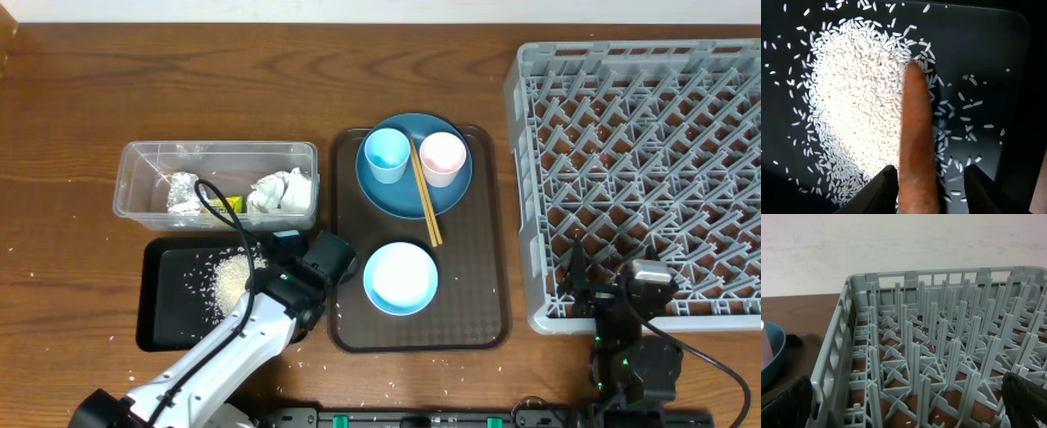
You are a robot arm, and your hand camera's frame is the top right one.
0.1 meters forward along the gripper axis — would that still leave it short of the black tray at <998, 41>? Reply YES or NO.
NO
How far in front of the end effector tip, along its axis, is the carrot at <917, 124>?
approx. 1.1 inches
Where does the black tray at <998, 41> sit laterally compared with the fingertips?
1.7 inches to the right
